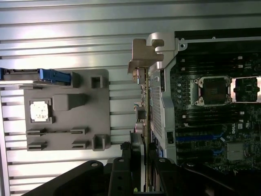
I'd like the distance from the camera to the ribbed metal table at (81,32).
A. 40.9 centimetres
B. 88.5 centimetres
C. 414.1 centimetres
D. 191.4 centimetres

A

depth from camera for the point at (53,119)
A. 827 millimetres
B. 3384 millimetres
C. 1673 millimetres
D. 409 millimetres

D

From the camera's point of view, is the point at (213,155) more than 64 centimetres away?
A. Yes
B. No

B

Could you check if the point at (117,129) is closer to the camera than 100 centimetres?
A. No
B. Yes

B

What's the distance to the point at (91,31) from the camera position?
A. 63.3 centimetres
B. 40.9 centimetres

B

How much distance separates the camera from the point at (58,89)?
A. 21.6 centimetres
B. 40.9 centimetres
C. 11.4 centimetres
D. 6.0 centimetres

B

